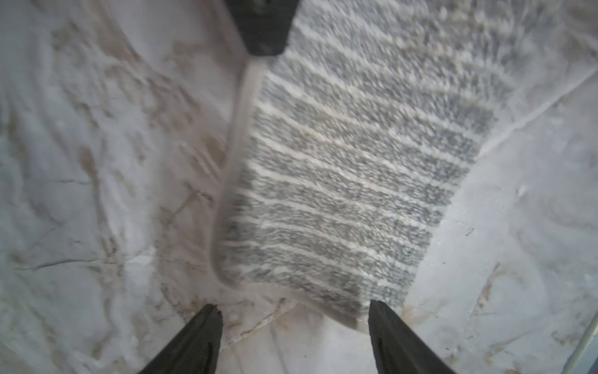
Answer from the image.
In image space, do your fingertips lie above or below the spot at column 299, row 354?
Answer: above
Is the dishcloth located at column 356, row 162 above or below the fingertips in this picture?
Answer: above
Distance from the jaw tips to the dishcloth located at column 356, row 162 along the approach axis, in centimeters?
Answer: 4.0
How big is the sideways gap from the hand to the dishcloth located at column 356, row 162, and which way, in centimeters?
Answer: right 3.1
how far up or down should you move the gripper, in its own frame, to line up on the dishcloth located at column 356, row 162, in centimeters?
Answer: up 5.2
